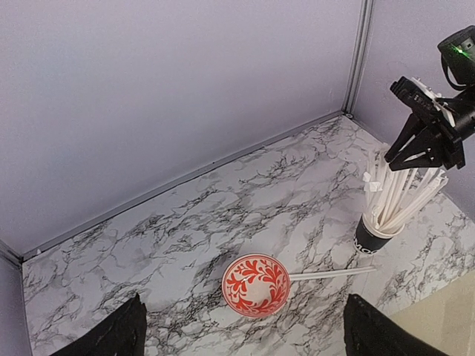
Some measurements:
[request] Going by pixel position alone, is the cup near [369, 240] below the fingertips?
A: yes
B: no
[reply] B: no
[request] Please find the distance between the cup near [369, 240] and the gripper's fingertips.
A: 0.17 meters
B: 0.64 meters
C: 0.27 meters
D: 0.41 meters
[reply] D: 0.41 meters
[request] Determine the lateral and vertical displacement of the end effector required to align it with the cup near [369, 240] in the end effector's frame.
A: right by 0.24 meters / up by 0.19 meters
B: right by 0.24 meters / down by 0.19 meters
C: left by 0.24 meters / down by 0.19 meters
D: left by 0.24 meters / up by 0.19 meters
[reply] B: right by 0.24 meters / down by 0.19 meters
